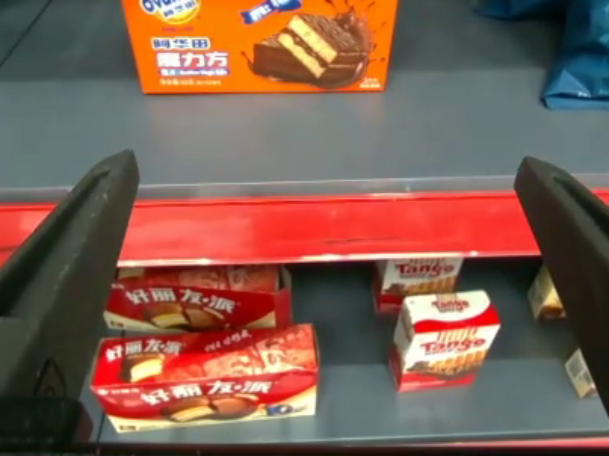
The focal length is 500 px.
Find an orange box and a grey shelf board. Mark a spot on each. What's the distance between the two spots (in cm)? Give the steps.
Orange box: pixel (259, 8), depth ≈ 34.5 cm
Grey shelf board: pixel (440, 133), depth ≈ 34.6 cm
Gap in the image plane ≈ 15.4 cm
Depth gap = 34.6 − 34.5 = 0.1 cm
Total distance = √(gap in the image plane² + depth gap²) = √(15.4² + 0.1²) = 15.4 cm
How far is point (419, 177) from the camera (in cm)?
31.0
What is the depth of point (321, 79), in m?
0.382
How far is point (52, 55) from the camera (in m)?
0.418
